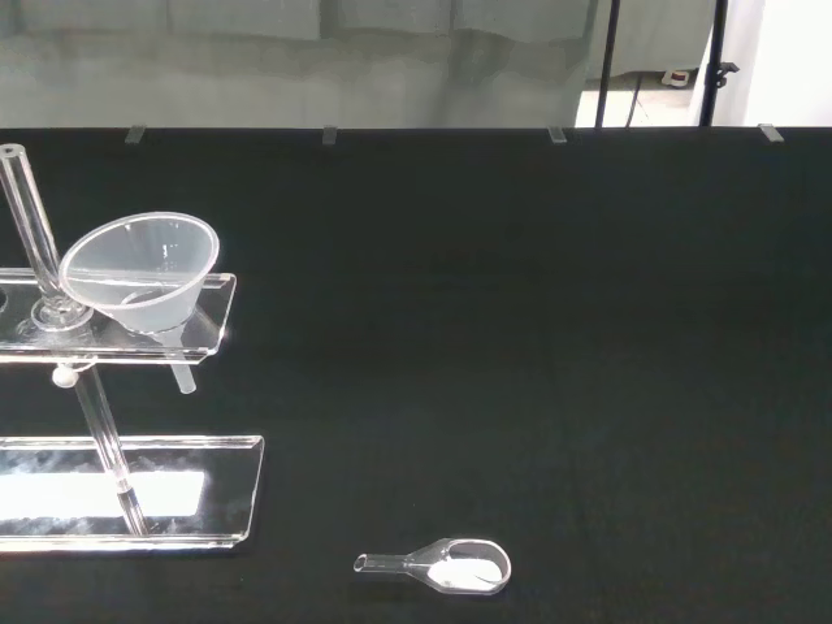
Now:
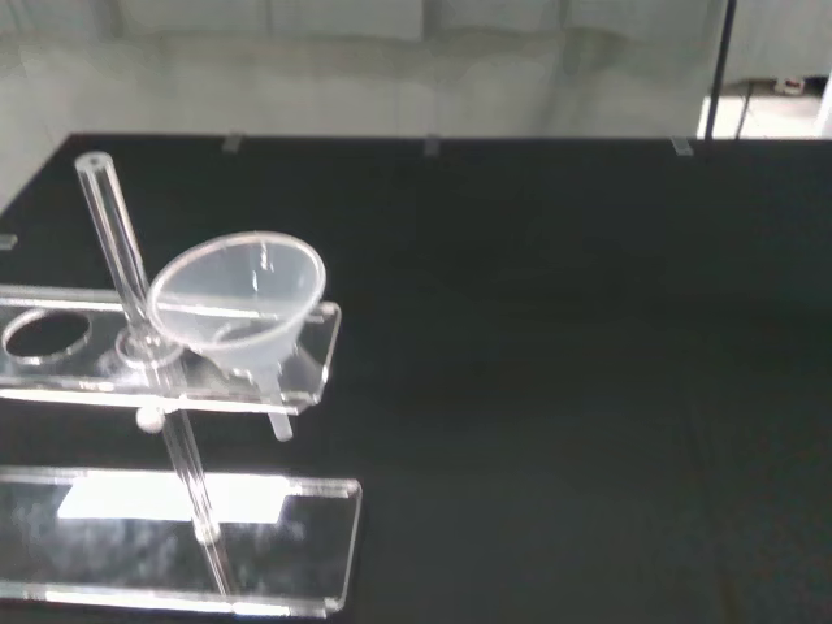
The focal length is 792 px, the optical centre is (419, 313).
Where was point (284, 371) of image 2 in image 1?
[185, 331]
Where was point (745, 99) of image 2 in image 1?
[634, 91]
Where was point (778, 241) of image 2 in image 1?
[632, 219]
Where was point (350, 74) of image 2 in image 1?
[252, 70]
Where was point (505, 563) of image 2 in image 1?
[388, 496]
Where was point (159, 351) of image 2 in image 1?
[70, 317]
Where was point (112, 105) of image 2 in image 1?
[15, 102]
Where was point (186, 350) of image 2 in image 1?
[94, 313]
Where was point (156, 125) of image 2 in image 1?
[61, 121]
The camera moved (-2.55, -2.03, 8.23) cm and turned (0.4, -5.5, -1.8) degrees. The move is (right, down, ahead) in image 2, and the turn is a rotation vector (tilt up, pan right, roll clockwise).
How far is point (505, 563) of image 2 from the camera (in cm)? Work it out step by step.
Same point in image 1: (388, 496)
Lens distortion: small
With the camera's turn undone = (388, 496) rotated by (-0.4, 5.5, 1.8) degrees = (458, 502)
Disparity in y = 502 − 563 = -61 px
Pixels from centre = 502 − 313 = 189 px
Depth = (focal length × move down − pixels from centre × move ahead) / disparity = (792 × (-2.03) − 189 × 8.23) / (-61) = (-1607.76 − 1555.47) / (-61) = -3163.23 / (-61) = 51.9 cm
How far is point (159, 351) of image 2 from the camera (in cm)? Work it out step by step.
Same point in image 1: (70, 317)
Lens distortion: small
With the camera's turn undone = (70, 317) rotated by (-0.4, 5.5, 1.8) degrees = (157, 313)
Disparity in y = 313 − 351 = -38 px
Pixels from centre = 313 − 313 = 0 px
Depth = (focal length × move down − pixels from centre × move ahead) / disparity = (792 × (-2.03) − 0 × 8.23) / (-38) = (-1607.76 − 0) / (-38) = -1607.76 / (-38) = 42.3 cm
